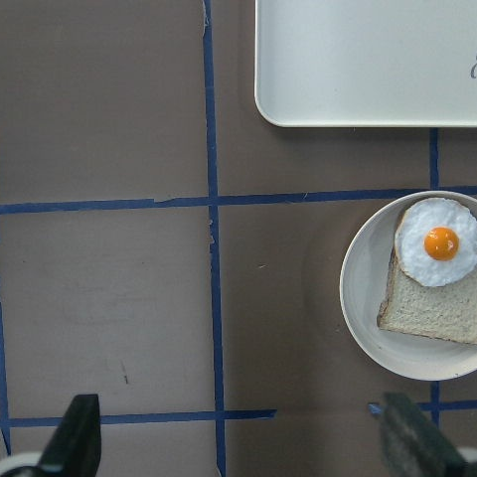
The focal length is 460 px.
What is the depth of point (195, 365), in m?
0.509
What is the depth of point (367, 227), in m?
0.474
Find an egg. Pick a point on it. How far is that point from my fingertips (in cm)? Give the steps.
Where the fingertips would meet: at (236, 405), depth ≈ 16.0 cm
Egg: at (439, 238), depth ≈ 46.7 cm
Ahead = object depth − fingertip depth = 46.7 − 16.0 = 30.7 cm
Right of the fingertips ≈ 23.0 cm
Down from the fingertips ≈ -5.8 cm
Total distance = √(ahead² + right² + down²) = √(30.7² + 23.0² + (-5.8)²) = 38.8 cm
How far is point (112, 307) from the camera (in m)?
0.505
